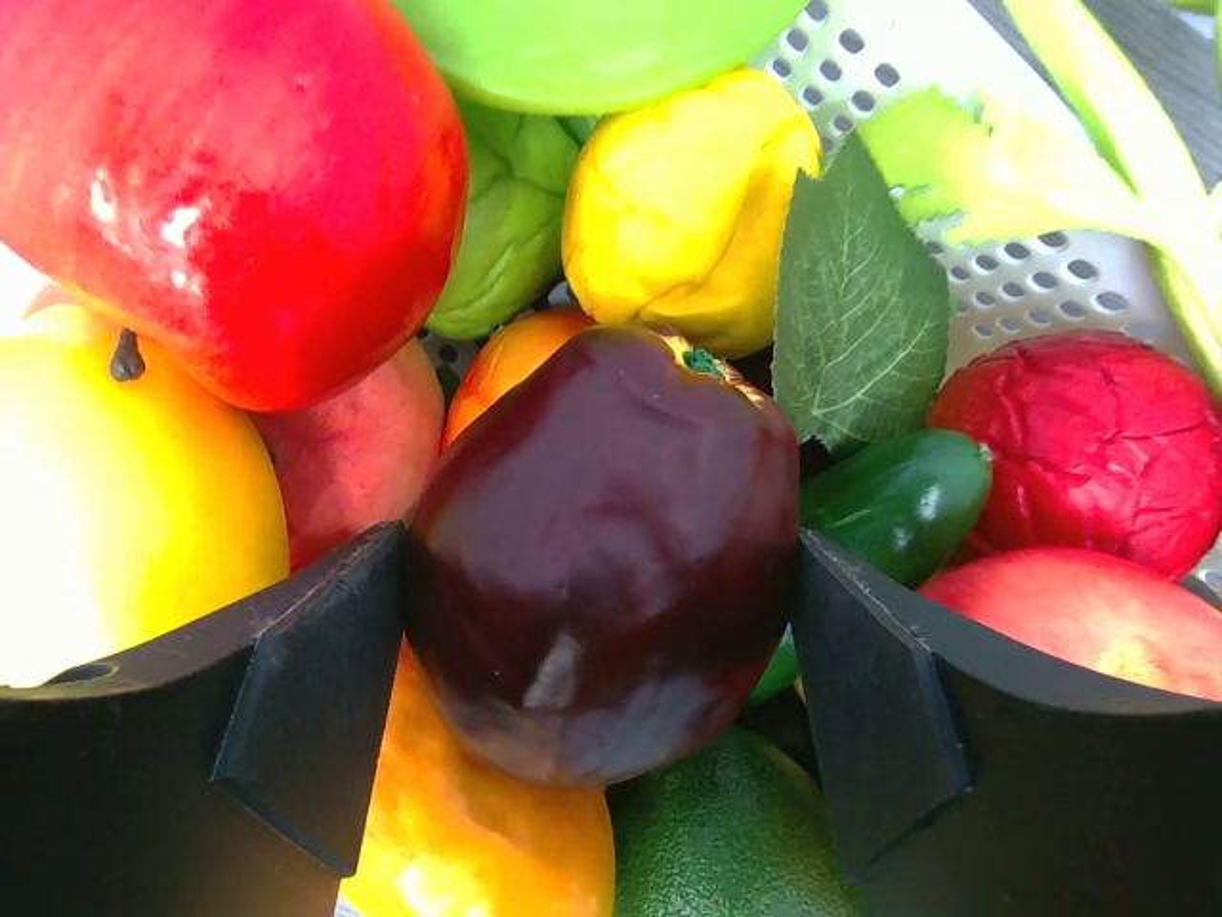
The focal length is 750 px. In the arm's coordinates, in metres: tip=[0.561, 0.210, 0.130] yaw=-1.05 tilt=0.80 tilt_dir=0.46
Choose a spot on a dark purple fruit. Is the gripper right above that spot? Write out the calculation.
Dark purple fruit: pixel (604, 533)
Where the gripper would land: (599, 547)
Offset right in the image ≈ -0.002 m
Offset up in the image ≈ 0.009 m
Image right, in the arm's axes = (cos(yaw), sin(yaw)) = (cos(-1.05), sin(-1.05)) = (0.498, -0.867)
Image up, in the arm's axes = (-sin(yaw), cos(yaw)) = (0.867, 0.498)
Move = offset right × image right + offset up × image up = -0.002 × (0.498, -0.867) + 0.009 × (0.867, 0.498) = (0.007, 0.006) m
Target = tip + move = (0.561, 0.210) + (0.007, 0.006) = (0.568, 0.216) m
Length of the move = √(0.007² + 0.006²) = 0.009 m
Lined up (within 0.02 m)? 0.009 < 0.02, so yes
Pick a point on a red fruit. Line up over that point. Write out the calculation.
Red fruit: pixel (1100, 430)
Where the gripper would land: (599, 547)
Offset right in the image ≈ 0.103 m
Offset up in the image ≈ 0.024 m
Image right, in the arm's axes = (cos(yaw), sin(yaw)) = (cos(-1.05), sin(-1.05)) = (0.498, -0.867)
Image up, in the arm's axes = (-sin(yaw), cos(yaw)) = (0.867, 0.498)
Move = offset right × image right + offset up × image up = 0.103 × (0.498, -0.867) + 0.024 × (0.867, 0.498) = (0.072, -0.077) m
Target = tip + move = (0.561, 0.210) + (0.072, -0.077) = (0.633, 0.133) m
Length of the move = √(0.072² + (-0.077)²) = 0.105 m
Lined up before the move (within 0.02 m)? 0.105 ≥ 0.02, so no
